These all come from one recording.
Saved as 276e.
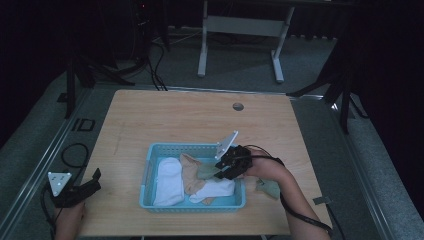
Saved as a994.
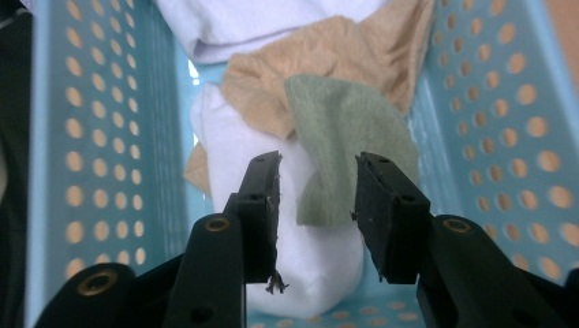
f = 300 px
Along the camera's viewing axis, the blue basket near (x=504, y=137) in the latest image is 14 centimetres out.
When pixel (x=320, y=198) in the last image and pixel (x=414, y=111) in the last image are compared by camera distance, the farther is pixel (x=414, y=111) in the last image.
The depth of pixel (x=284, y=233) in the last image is 16 centimetres.
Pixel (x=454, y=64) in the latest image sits 17 centimetres from the camera.
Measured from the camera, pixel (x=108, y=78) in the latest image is 16 centimetres away.
